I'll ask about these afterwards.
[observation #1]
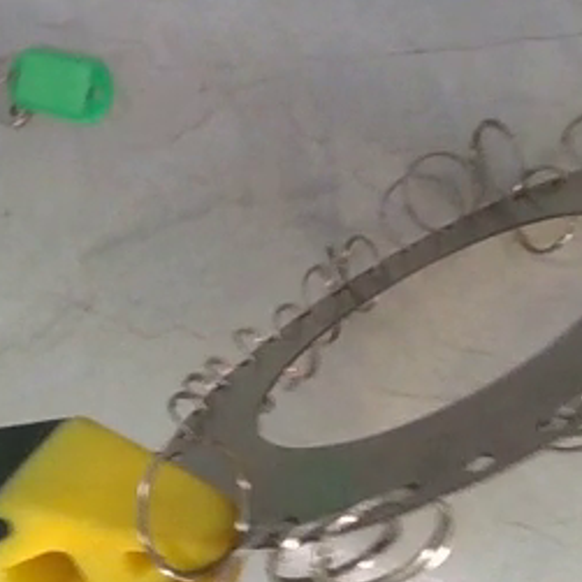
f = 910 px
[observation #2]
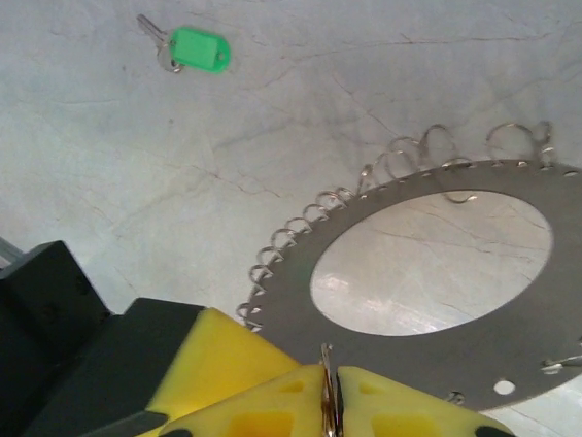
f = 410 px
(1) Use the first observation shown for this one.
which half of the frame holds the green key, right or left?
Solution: left
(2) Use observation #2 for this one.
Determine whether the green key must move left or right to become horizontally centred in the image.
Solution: right
